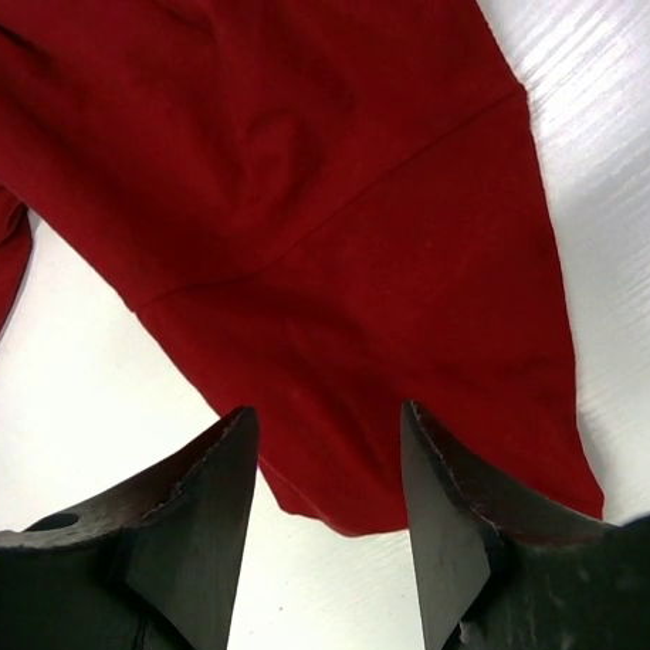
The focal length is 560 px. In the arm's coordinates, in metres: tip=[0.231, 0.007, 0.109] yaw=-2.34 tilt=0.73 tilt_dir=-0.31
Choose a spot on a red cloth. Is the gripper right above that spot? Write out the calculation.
Red cloth: pixel (298, 183)
Going straight down, the gripper lands at: (413, 345)
Error right in the picture ~ -0.046 m
Error up in the picture ~ 0.064 m
Picture right, in the arm's axes = (cos(yaw), sin(yaw)) = (cos(-2.34), sin(-2.34)) = (-0.696, -0.718)
Picture up, in the arm's axes = (-sin(yaw), cos(yaw)) = (0.718, -0.696)
Move = error right * picture right + error up * picture up = -0.046 * (-0.696, -0.718) + 0.064 * (0.718, -0.696) = (0.078, -0.012) m
Goal = tip + move = (0.231, 0.007) + (0.078, -0.012) = (0.309, -0.005) m
Length of the move = sqrt(0.078**2 + (-0.012)**2) = 0.079 m
Lined up (within 0.02 m)? 0.079 >= 0.02, so no
